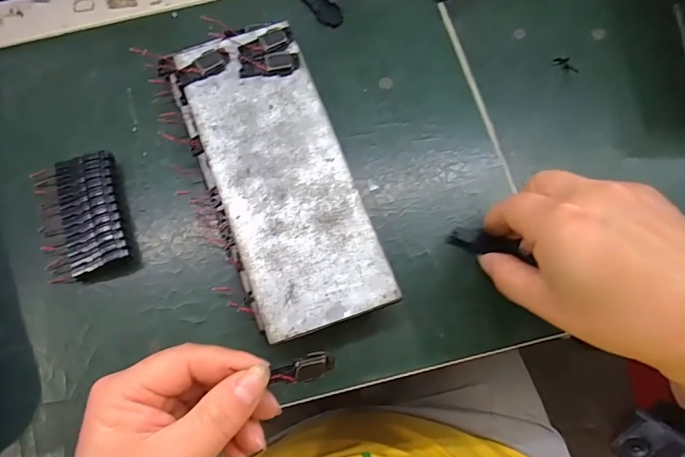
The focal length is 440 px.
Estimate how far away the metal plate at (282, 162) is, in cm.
26.7
